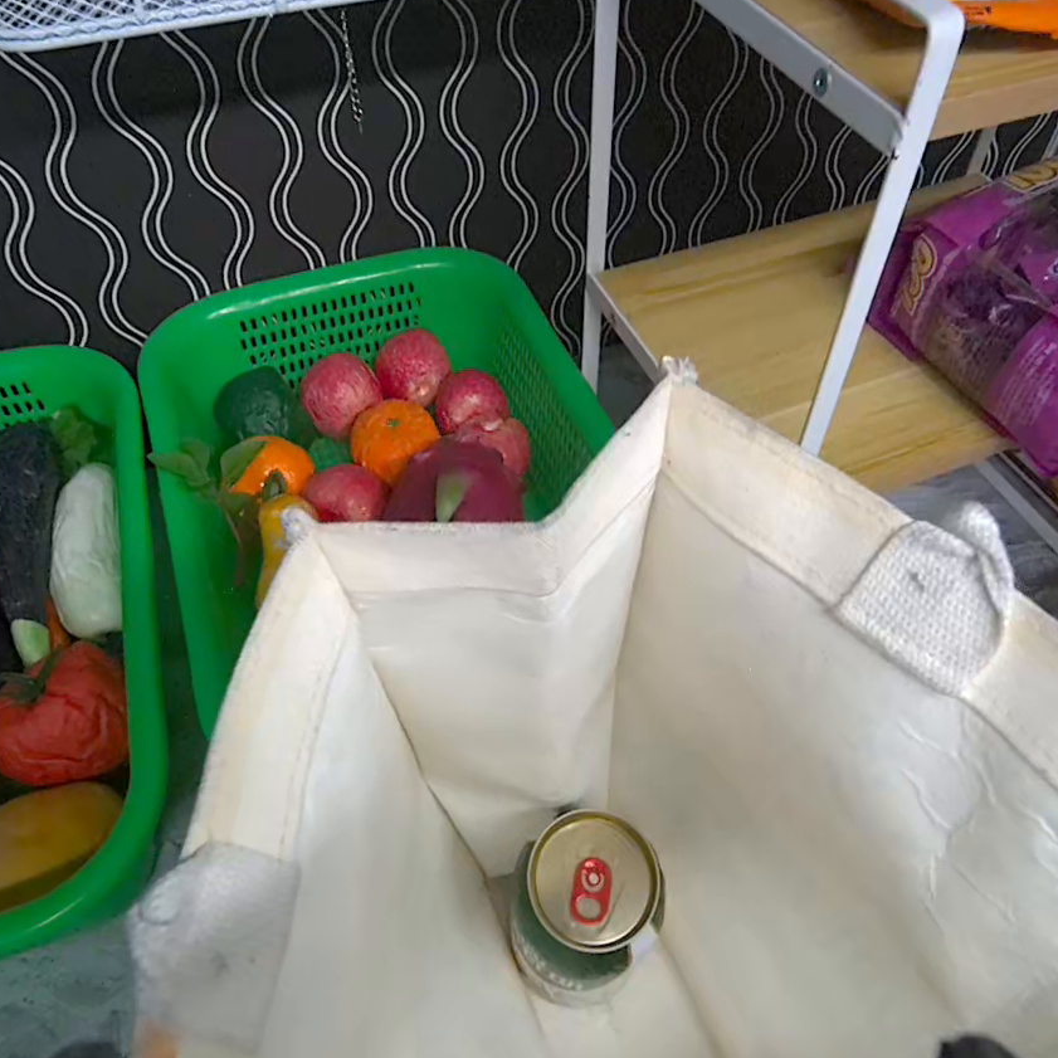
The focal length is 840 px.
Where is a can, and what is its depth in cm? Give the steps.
Location: (584, 917)
Edges: (519, 860), (636, 949)
Apparent span = √((636 - 519)² + (949 - 860)²) = 147 px
Real span ≈ 5.6 cm
Distance = focal length × real span / apparent span = 840 × 5.6 / 147 = 32.0 cm
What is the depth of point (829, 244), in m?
0.516
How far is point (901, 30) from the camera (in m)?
0.278
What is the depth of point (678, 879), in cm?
39.3
